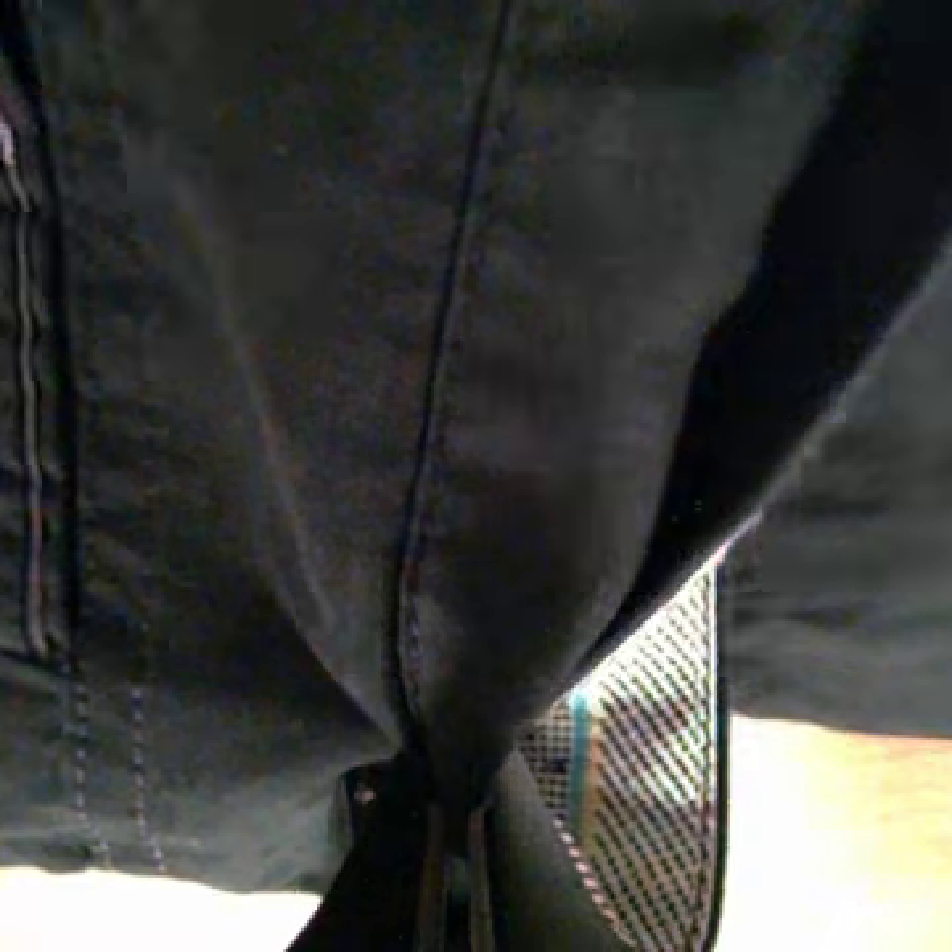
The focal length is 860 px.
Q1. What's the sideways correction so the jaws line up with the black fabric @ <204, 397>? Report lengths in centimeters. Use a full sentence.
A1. The sideways correction needed to align the end effector with the black fabric @ <204, 397> is 4.3 cm left.

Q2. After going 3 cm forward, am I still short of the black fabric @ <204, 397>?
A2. yep

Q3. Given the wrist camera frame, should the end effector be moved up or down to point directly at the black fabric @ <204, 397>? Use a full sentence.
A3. To be aimed dead at the black fabric @ <204, 397>, I should move in my camera view up.

